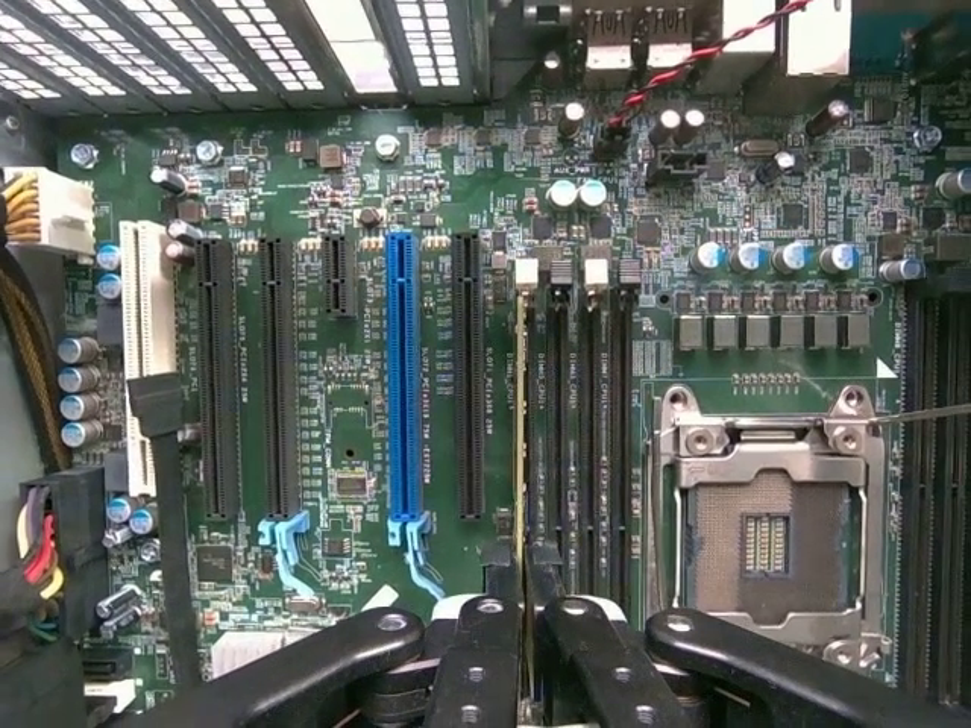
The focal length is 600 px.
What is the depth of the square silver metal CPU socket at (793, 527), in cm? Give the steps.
Physical size ≈ 6.6 cm
Opposite edges: (675, 527), (882, 527)
Size in the image = 882 − 675 = 207 px
Depth = focal length × physical size / size in the image = 600 × 6.6 / 207 = 19.1 cm
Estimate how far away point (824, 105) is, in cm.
18.4
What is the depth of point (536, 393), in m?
0.190
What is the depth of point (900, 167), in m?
0.186
